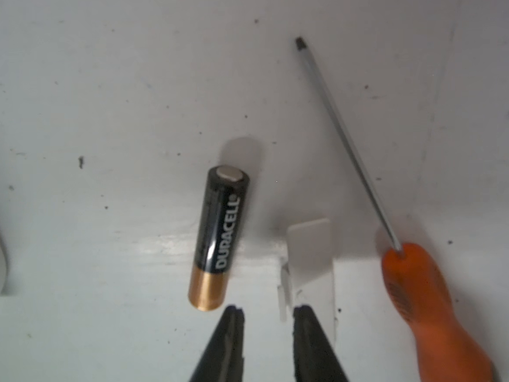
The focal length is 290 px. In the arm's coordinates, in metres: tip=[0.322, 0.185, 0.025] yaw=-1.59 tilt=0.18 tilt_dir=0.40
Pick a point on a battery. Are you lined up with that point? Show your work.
Battery: pixel (218, 239)
Going straight down, the gripper lands at: (268, 271)
Error right in the picture ≈ -0.015 m
Error up in the picture ≈ 0.024 m
Picture right, in the arm's axes = (cos(yaw), sin(yaw)) = (cos(-1.59), sin(-1.59)) = (-0.019, -1.000)
Picture up, in the arm's axes = (-sin(yaw), cos(yaw)) = (1.000, -0.019)
Move = error right × picture right + error up × picture up = -0.015 × (-0.019, -1.000) + 0.024 × (1.000, -0.019) = (0.024, 0.015) m
Target = tip + move = (0.322, 0.185) + (0.024, 0.015) = (0.346, 0.200) m
Length of the move = √(0.024² + 0.015²) = 0.028 m
Lined up (within 0.02 m)? 0.028 ≥ 0.02, so no
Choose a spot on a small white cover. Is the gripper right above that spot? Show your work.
Small white cover: pixel (313, 262)
Going straight down, the gripper lands at: (268, 271)
Error right in the picture ≈ 0.018 m
Error up in the picture ≈ 0.005 m
Picture right, in the arm's axes = (cos(yaw), sin(yaw)) = (cos(-1.59), sin(-1.59)) = (-0.019, -1.000)
Picture up, in the arm's axes = (-sin(yaw), cos(yaw)) = (1.000, -0.019)
Move = error right × picture right + error up × picture up = 0.018 × (-0.019, -1.000) + 0.005 × (1.000, -0.019) = (0.005, -0.018) m
Target = tip + move = (0.322, 0.185) + (0.005, -0.018) = (0.327, 0.167) m
Length of the move = √(0.005² + (-0.018)²) = 0.019 m
Lined up (within 0.02 m)? 0.019 < 0.02, so yes
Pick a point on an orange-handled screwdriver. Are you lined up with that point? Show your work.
Orange-handled screwdriver: pixel (429, 302)
Going straight down, the gripper lands at: (268, 271)
Error right in the picture ≈ 0.054 m
Error up in the picture ≈ 0.006 m (as if seen from straight overhead; perspective puts the point's pixel below the landing spot)
Picture right, in the arm's axes = (cos(yaw), sin(yaw)) = (cos(-1.59), sin(-1.59)) = (-0.019, -1.000)
Picture up, in the arm's axes = (-sin(yaw), cos(yaw)) = (1.000, -0.019)
Move = error right × picture right + error up × picture up = 0.054 × (-0.019, -1.000) + 0.006 × (1.000, -0.019) = (0.005, -0.054) m
Target = tip + move = (0.322, 0.185) + (0.005, -0.054) = (0.327, 0.131) m
Length of the move = √(0.005² + (-0.054)²) = 0.054 m
Lined up (within 0.02 m)? 0.054 ≥ 0.02, so no
